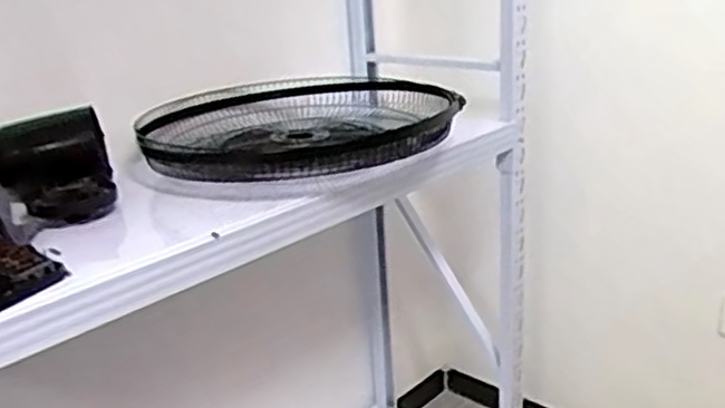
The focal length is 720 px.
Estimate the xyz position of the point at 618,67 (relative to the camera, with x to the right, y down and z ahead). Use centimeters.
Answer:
(59.3, -31.7, 167.4)

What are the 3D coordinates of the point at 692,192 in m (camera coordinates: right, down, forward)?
(0.788, -0.028, 1.726)

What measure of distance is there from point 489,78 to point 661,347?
0.90m

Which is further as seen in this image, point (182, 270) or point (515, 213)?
point (515, 213)

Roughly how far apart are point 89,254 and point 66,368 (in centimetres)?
25.0

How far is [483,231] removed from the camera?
1732 millimetres

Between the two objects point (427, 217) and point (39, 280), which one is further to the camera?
point (427, 217)

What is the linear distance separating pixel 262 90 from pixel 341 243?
34.0cm

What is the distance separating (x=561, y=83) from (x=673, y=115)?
0.871ft

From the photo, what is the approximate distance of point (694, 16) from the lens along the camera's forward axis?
1568 millimetres

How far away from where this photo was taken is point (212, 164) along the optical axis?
92.4 cm

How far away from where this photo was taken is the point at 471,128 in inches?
47.59

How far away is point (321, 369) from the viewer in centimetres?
164.2

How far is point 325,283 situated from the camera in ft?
4.98

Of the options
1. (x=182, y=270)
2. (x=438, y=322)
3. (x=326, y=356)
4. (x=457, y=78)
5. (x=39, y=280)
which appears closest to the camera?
(x=39, y=280)

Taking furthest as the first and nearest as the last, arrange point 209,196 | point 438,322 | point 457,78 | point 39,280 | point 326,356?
point 438,322, point 326,356, point 457,78, point 209,196, point 39,280

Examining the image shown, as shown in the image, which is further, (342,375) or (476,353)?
(476,353)

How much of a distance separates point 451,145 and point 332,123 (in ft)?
0.90

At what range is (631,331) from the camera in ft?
5.93

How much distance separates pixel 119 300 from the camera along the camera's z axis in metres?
0.79

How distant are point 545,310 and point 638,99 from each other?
0.59 meters

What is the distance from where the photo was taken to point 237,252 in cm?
89.9

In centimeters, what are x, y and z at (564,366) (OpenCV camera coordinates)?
(52.0, 41.7, 185.6)
